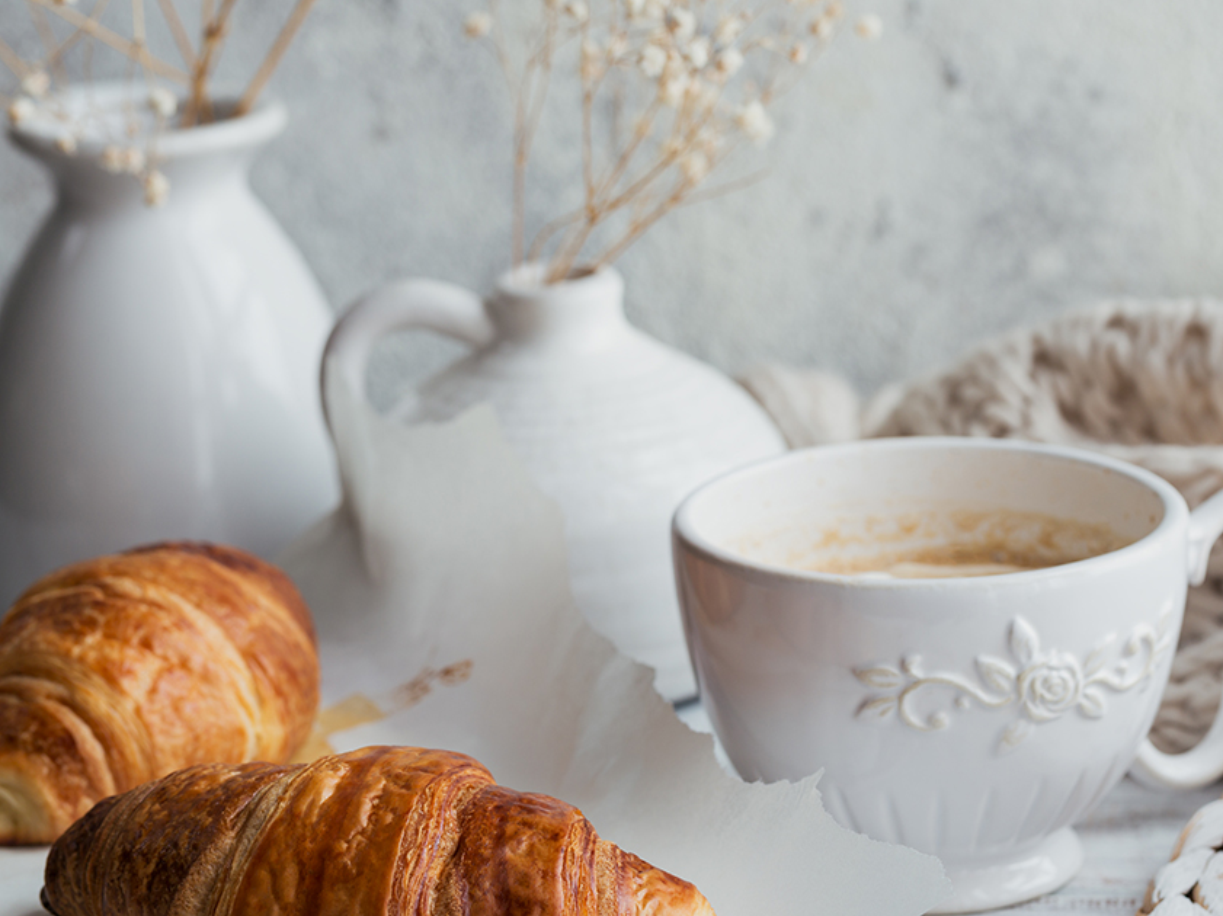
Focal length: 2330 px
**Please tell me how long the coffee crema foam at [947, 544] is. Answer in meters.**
0.085 meters

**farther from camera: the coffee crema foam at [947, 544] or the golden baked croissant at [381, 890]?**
the coffee crema foam

